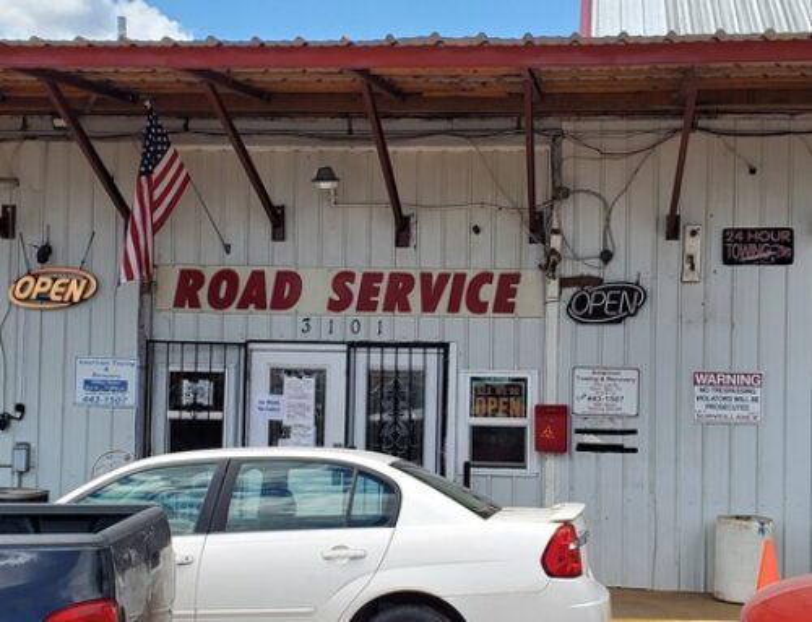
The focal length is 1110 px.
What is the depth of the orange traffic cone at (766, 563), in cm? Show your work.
Edge pixels: (768, 536), (761, 588)
True size ≈ 37.6 cm
Size in pixels = √((768 − 761)² + (588 − 536)²) = 52 px
Distance = focal length × true size ÷ size in pixels = 1110 × 37.6 ÷ 52 = 802.6 cm
